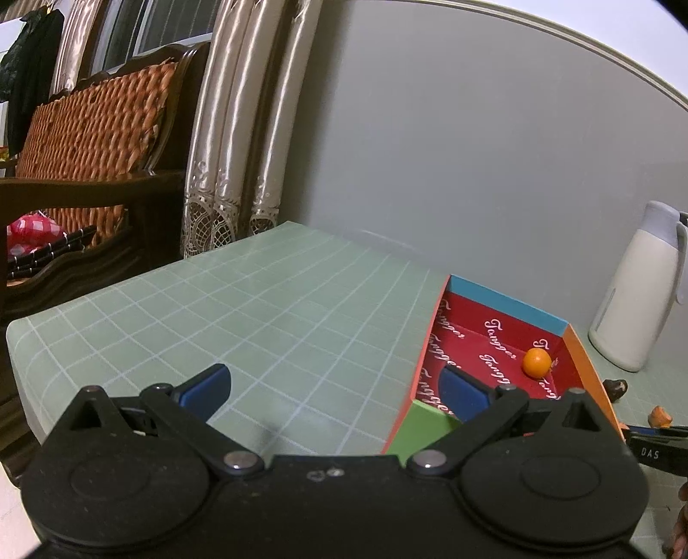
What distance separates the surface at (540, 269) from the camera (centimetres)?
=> 50.8 centimeters.
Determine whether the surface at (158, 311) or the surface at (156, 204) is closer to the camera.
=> The surface at (158, 311).
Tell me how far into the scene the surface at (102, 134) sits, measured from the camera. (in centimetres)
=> 61.6 centimeters.
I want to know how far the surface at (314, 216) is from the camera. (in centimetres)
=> 66.2 centimeters.
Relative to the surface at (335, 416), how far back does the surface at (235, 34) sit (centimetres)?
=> 23.3 centimeters.
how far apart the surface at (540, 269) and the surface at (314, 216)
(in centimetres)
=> 46.8 centimeters.
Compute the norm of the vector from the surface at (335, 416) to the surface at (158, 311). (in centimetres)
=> 18.5 centimeters.
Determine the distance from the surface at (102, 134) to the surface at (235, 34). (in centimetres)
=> 48.2 centimeters.
